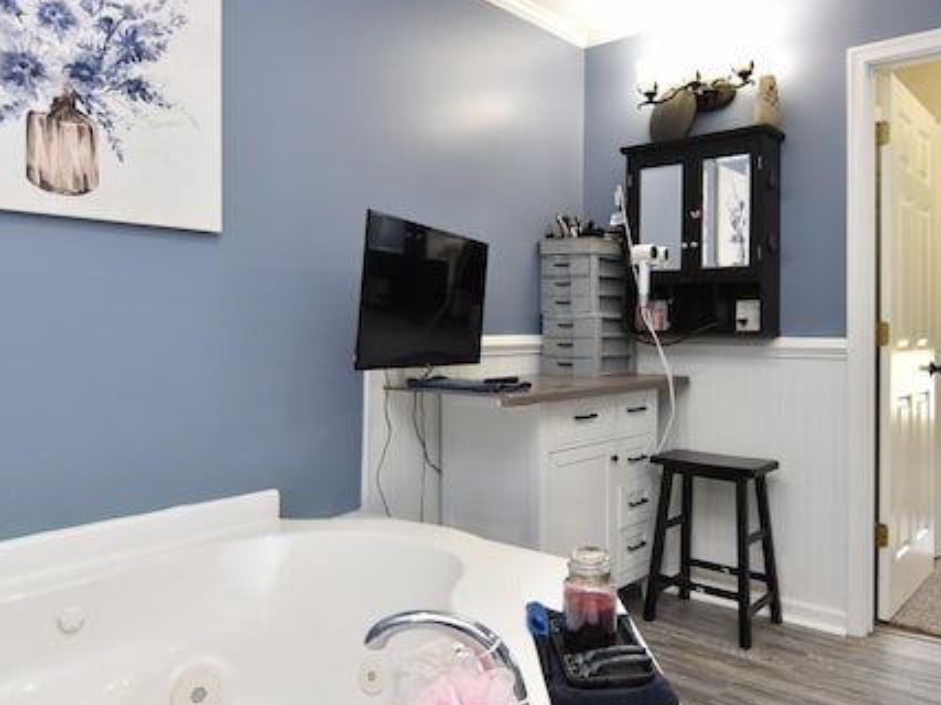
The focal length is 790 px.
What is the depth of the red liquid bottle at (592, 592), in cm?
136.8
